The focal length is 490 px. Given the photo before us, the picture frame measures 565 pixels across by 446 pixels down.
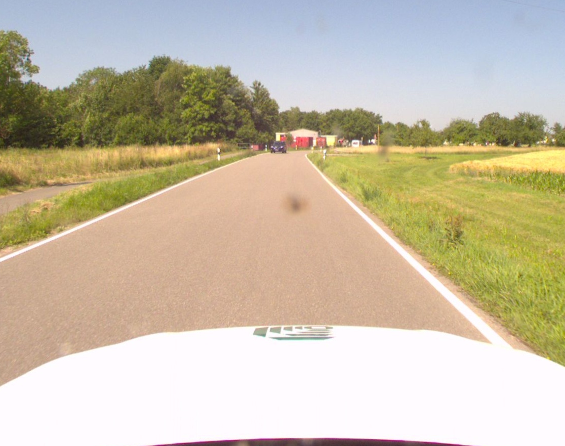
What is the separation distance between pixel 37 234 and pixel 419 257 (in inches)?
250

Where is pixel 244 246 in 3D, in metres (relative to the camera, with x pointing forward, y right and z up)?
(7.24, -0.56, -0.31)

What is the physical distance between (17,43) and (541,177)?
66987mm

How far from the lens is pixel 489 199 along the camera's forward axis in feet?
61.5

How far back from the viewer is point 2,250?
298 inches

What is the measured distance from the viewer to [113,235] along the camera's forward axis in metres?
8.18

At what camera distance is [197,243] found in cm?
755

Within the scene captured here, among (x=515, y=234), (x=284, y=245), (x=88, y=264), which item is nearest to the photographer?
(x=88, y=264)

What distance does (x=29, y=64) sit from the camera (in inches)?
2594

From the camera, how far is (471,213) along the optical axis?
16069mm

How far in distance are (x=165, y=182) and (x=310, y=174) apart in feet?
26.6

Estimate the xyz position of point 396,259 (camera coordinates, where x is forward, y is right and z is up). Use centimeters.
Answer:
(650, 147, -43)

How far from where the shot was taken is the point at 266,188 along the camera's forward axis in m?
15.8

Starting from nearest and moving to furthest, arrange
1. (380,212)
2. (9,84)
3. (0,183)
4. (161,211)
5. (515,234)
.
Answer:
1. (380,212)
2. (161,211)
3. (515,234)
4. (0,183)
5. (9,84)

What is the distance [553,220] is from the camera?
14.0 m

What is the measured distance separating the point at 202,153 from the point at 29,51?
36389mm

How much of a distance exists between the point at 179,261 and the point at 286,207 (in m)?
5.21

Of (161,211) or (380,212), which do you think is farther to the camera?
(161,211)

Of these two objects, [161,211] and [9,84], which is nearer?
[161,211]

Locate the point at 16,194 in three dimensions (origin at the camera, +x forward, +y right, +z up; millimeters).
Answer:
(18426, -9894, 1104)

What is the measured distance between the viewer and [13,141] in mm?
64121

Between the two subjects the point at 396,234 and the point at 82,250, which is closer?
the point at 82,250

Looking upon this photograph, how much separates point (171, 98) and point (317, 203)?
70603mm
